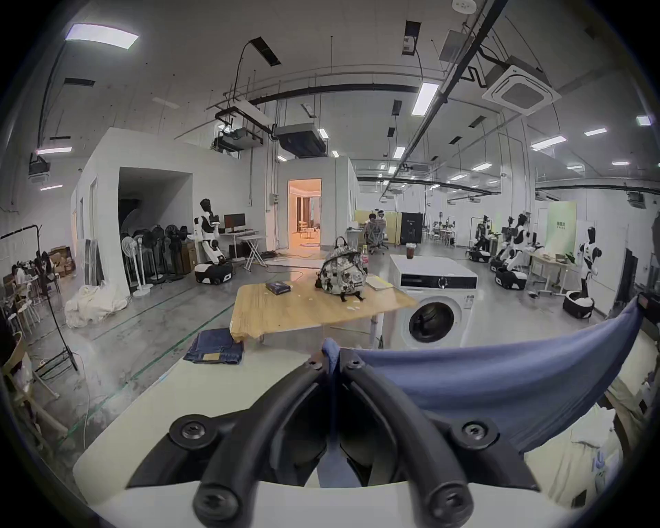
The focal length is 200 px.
The camera depth at the spot at 341,295 is 1.09 metres.
Measured from the camera, the closer of the spot at 445,199 and the spot at 235,152 is the spot at 235,152.
As the crow flies, the spot at 353,97 to the spot at 235,152 is 4.15 metres.
From the look of it, the spot at 273,113 is 4.47 metres from the camera.
